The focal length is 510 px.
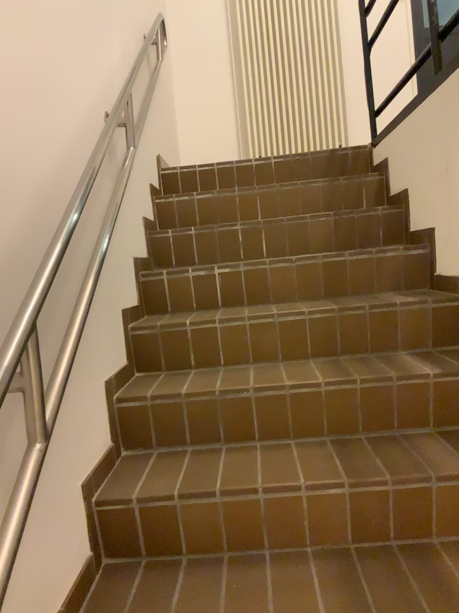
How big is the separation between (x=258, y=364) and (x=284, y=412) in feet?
0.88

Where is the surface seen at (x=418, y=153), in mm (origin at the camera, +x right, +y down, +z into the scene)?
(751, -579, 2016)

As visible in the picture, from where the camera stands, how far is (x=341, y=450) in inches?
55.6

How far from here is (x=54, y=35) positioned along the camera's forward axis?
134 centimetres

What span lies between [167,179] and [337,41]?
1875 mm

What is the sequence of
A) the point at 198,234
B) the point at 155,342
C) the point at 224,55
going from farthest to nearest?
the point at 224,55
the point at 198,234
the point at 155,342

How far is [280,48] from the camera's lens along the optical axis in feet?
12.6

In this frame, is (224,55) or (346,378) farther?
(224,55)

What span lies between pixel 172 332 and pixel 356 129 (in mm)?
2746

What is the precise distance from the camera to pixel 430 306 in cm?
176

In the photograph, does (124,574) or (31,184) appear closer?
(31,184)

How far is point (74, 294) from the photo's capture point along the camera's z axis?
1.23 metres

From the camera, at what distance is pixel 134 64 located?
2412mm

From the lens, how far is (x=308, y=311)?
181 centimetres

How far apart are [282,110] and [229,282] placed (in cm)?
230

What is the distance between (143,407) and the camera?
61.5 inches

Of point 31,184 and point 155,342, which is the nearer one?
point 31,184

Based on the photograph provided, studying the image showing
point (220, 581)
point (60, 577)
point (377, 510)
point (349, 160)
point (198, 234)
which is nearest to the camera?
point (60, 577)

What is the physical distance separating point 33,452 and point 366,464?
85 cm

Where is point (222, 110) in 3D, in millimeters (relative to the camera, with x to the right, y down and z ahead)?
(-48, -1496, 4027)

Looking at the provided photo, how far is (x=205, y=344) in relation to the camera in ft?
5.98

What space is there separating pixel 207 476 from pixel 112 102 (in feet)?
4.65

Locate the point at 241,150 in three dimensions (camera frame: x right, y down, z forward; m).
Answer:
(0.10, -1.16, 3.99)
